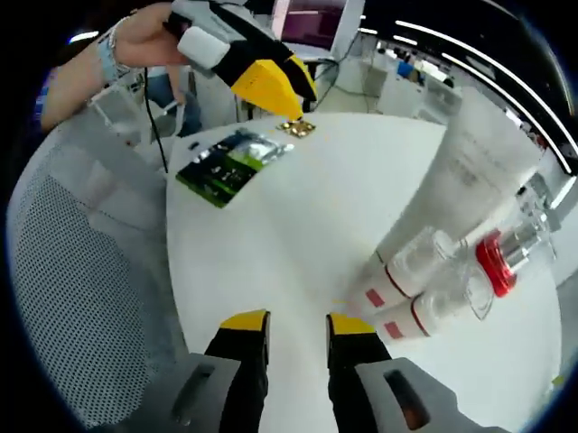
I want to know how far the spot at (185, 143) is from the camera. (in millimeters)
288

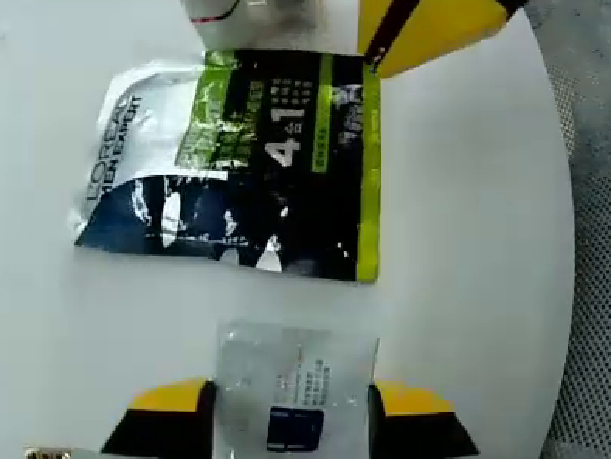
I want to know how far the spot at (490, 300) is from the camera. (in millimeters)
127

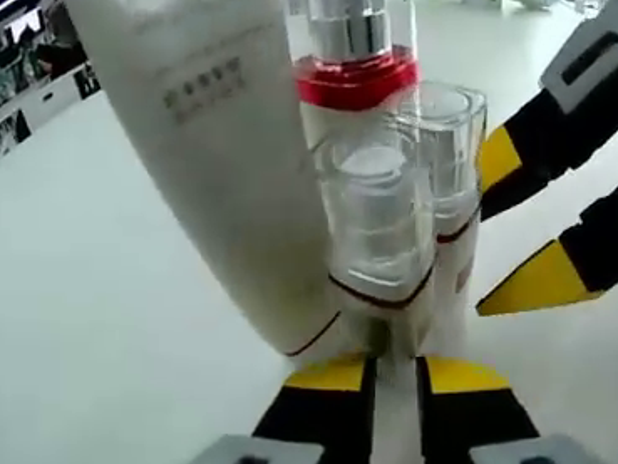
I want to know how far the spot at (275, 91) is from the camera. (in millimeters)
91

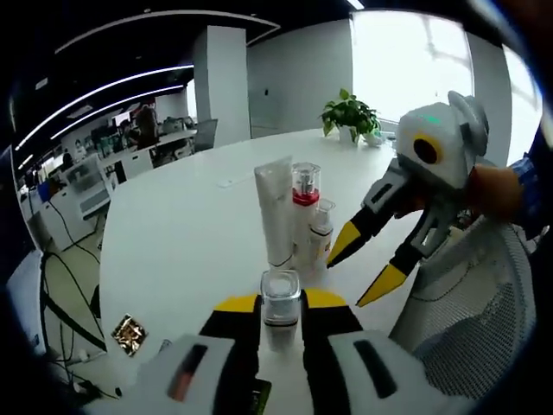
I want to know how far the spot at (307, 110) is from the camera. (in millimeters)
2744

